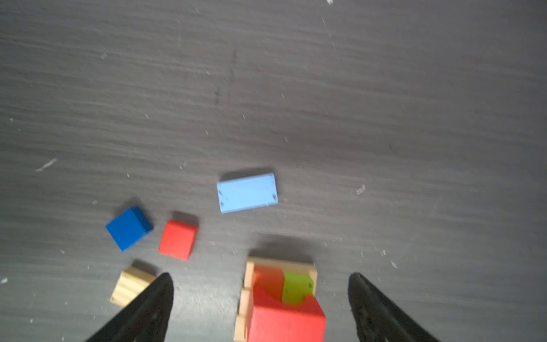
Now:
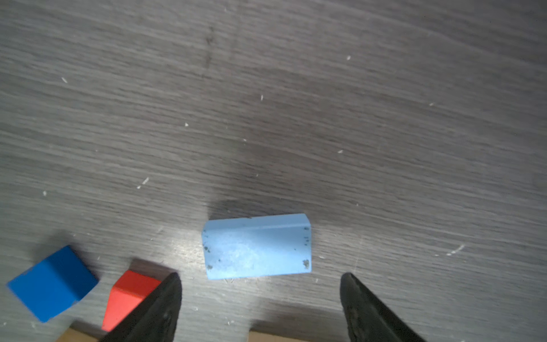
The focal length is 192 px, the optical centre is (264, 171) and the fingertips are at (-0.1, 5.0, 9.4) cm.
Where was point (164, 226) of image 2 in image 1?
[194, 188]
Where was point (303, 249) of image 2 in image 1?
[271, 188]
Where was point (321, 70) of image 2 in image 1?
[271, 102]
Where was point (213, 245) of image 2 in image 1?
[223, 191]
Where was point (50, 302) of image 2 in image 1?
[129, 235]
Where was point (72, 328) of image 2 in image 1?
[133, 266]
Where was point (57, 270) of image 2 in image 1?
[135, 215]
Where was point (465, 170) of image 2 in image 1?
[352, 144]
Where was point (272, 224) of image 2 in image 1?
[255, 178]
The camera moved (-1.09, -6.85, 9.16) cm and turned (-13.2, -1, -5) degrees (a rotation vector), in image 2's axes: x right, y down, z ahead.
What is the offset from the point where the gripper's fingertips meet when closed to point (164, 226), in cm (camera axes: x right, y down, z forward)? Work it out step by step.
Same point in image 1: (194, 188)
Lens distortion: small
Corrected for the turn = (194, 188) rotated by (13.2, 1, 5) degrees = (198, 138)
Shift in y = 138 - 226 = -88 px
Pixels from centre = 138 - 171 = -33 px
Depth = (focal length × move down - pixels from centre × move ahead) / shift = (192 × (-6.85) - (-33) × 9.16) / (-88) = (-1315.2 - (-302.28)) / (-88) = -1012.92 / (-88) = 11.5 cm
Right of the camera ≈ -5.9 cm
Down from the camera ≈ 3.1 cm
From the fingertips = (right, down, depth) - fingertips = (-5.9, 3.1, 11.5) - (-0.1, 5.0, 9.4) = (-5.8, -1.9, 2.1) cm
Would closing now pinch that exact spot? no
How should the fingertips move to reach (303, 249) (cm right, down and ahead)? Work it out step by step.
Same point in image 1: (271, 188)
Lens distortion: small
Corrected for the turn = (271, 188) rotated by (13.2, 1, 5) degrees = (275, 144)
Shift in y = 144 - 249 = -105 px
Pixels from centre = 144 - 171 = -27 px
Depth = (focal length × move down - pixels from centre × move ahead) / shift = (192 × (-6.85) - (-27) × 9.16) / (-105) = (-1315.2 - (-247.32)) / (-105) = -1067.88 / (-105) = 10.2 cm
Right of the camera ≈ 2.1 cm
Down from the camera ≈ 3.9 cm
From the fingertips = (right, down, depth) - fingertips = (2.1, 3.9, 10.2) - (-0.1, 5.0, 9.4) = (2.2, -1.1, 0.8) cm
Would closing now pinch that exact spot? maybe
